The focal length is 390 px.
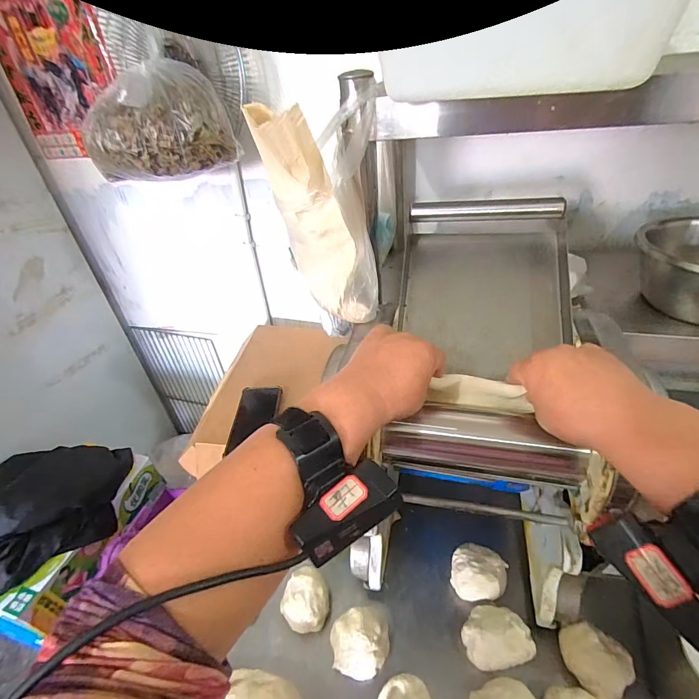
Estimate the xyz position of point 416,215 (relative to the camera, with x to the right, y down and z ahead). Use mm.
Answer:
(87, -174, 505)

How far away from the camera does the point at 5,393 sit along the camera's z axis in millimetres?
848

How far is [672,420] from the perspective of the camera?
0.738ft

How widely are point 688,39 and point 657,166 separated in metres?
0.162

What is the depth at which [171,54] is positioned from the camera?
2.184ft

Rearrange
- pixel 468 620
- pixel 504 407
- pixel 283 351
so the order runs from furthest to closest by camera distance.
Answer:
pixel 283 351 → pixel 468 620 → pixel 504 407

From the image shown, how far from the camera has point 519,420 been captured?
377mm

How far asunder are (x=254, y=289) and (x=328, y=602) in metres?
0.686

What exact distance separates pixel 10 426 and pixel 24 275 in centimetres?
34.0

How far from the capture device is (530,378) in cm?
31.1

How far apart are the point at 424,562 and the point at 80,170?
1090mm

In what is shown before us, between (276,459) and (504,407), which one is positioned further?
(504,407)

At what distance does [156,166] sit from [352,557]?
66.4 centimetres

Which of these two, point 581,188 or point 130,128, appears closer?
point 130,128

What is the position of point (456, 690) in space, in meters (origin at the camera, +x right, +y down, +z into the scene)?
(0.127, 0.404, 0.461)

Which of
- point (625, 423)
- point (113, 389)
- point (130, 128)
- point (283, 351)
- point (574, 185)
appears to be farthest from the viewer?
point (113, 389)

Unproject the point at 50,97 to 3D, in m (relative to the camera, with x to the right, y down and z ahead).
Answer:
(-0.623, -0.525, 0.808)

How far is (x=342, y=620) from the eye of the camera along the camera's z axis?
0.500 meters

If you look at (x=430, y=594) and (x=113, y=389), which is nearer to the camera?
(x=430, y=594)

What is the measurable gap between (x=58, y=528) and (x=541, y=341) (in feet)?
2.987

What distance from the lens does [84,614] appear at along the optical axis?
19.9 centimetres

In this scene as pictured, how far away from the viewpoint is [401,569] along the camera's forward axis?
57.6 centimetres

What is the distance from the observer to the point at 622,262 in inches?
27.40
